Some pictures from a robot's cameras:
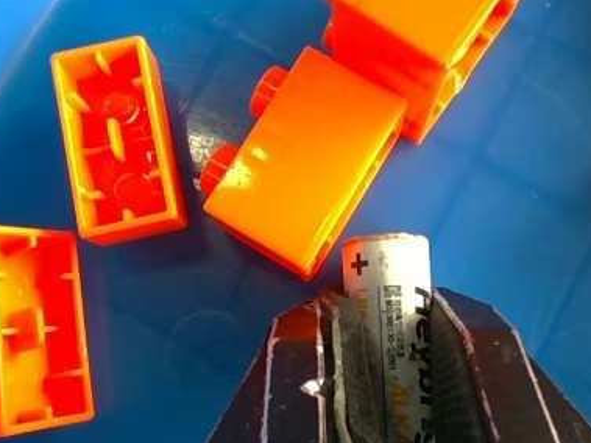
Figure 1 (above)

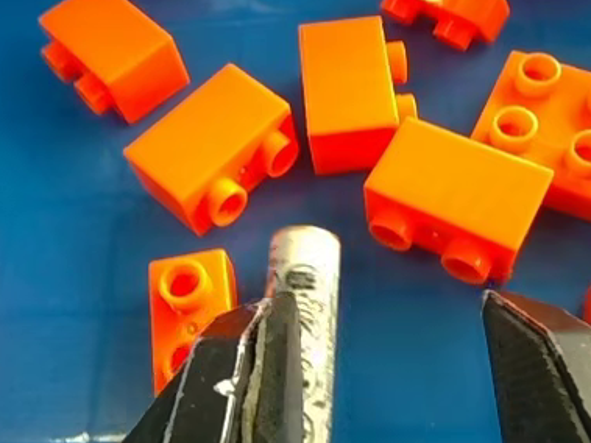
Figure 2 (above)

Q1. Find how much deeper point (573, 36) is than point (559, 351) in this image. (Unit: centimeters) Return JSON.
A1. {"value_cm": 8.1}

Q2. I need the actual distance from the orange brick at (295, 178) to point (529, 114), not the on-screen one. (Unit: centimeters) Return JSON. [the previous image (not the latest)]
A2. {"value_cm": 5.3}

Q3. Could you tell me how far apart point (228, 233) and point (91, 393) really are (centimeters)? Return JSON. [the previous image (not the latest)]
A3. {"value_cm": 3.8}

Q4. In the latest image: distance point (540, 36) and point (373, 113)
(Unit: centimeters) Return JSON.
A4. {"value_cm": 5.6}

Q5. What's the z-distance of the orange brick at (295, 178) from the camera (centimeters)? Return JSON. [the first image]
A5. {"value_cm": 10.0}

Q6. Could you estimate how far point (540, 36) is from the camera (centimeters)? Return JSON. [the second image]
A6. {"value_cm": 15.2}

